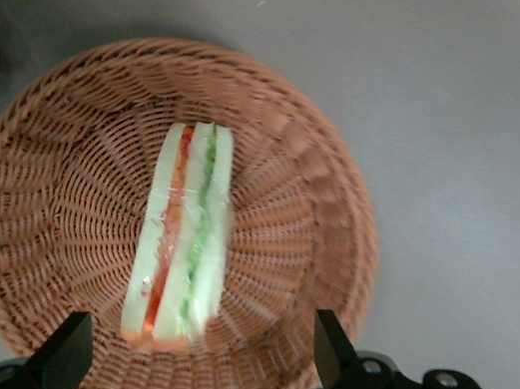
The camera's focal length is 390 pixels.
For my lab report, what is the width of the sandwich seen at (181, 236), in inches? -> Roughly 2.0 inches.
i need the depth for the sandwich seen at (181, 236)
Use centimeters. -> Roughly 22.4 centimeters.
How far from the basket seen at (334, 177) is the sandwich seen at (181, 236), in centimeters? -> Roughly 10.7 centimeters.
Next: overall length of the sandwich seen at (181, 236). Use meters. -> Roughly 0.152 meters.
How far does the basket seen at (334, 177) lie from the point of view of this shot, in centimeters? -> Roughly 25.7 centimeters.
